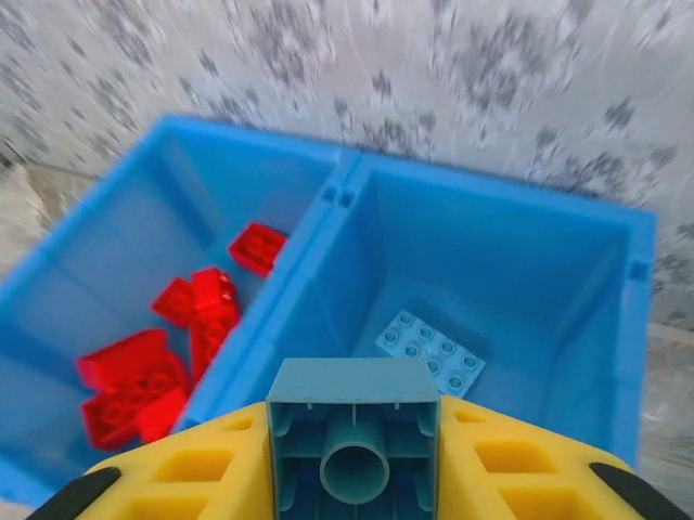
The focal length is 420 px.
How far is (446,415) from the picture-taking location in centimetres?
8.1

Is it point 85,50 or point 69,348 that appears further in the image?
point 85,50

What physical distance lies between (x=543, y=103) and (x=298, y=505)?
0.203 m

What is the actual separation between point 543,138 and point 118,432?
298 millimetres

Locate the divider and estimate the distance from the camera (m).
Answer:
(339,198), 0.231 m

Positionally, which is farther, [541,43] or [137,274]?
[137,274]

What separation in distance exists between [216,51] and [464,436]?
26.3cm

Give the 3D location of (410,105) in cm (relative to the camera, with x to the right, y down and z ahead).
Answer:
(3.4, -8.6, 23.5)

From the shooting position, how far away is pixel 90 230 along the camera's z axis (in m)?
0.257

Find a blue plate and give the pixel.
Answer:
(431, 352)

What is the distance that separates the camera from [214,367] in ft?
0.598

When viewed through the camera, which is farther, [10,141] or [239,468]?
[10,141]

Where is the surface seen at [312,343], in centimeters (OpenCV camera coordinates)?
(-1.9, 4.5, 22.6)

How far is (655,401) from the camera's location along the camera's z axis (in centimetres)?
25.5

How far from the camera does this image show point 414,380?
8.4 cm

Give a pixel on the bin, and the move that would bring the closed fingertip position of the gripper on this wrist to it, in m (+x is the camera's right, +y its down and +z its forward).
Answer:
(493,184), offset (0.075, -0.075, 0.128)

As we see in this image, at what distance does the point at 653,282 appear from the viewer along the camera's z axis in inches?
10.56

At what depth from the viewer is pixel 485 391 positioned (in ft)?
0.877

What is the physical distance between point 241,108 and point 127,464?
0.264 m

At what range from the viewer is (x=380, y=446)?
0.079 meters
